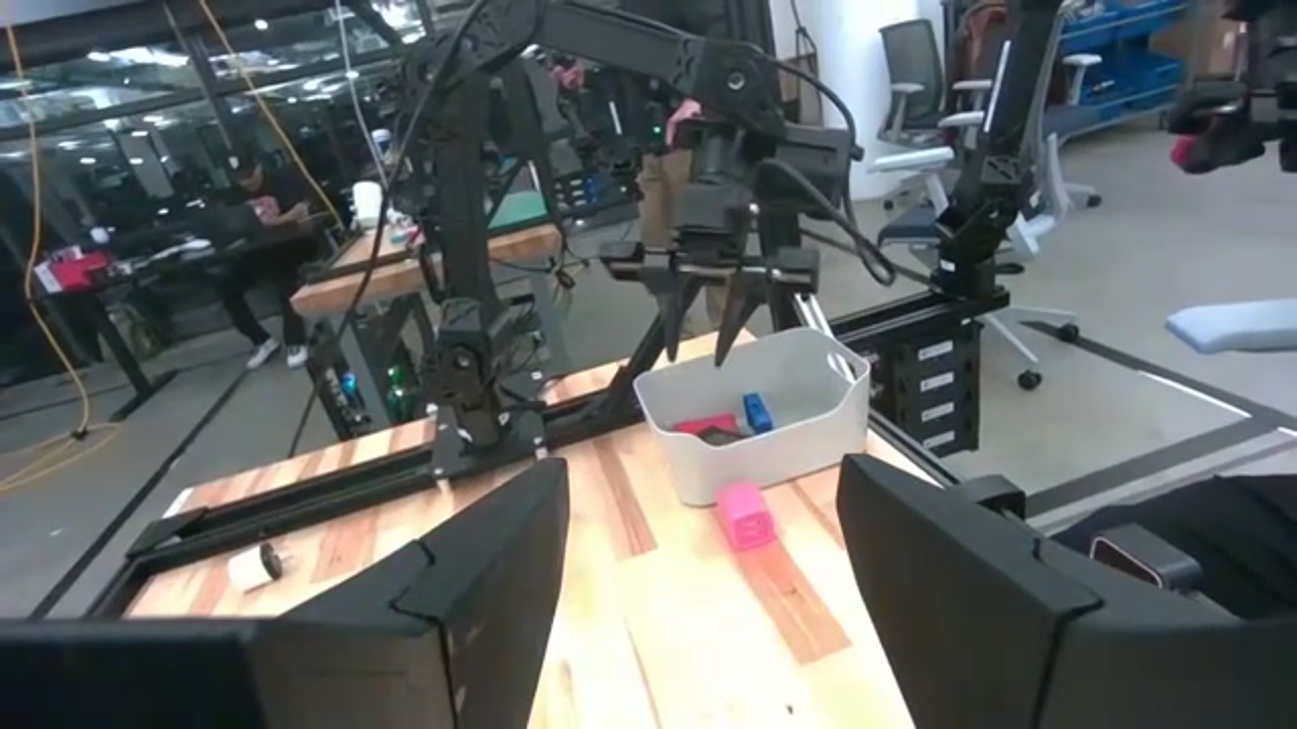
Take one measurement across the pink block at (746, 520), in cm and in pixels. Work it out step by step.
Actual span ≈ 5.1 cm
Edge pixels: (734, 484), (755, 545)
Apparent span = √((755 - 734)² + (545 - 484)²) = 65 px
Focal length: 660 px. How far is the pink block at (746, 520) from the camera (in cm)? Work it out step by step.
Depth = focal length · actual span / apparent span = 660 · 5.1 / 65 = 51.8 cm
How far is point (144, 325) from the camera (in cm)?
415.9
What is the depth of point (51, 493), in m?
3.226
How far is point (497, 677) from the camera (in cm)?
7.1
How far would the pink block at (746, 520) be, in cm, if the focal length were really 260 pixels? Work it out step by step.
Depth = focal length · actual span / apparent span = 260 · 5.1 / 65 = 20.4 cm
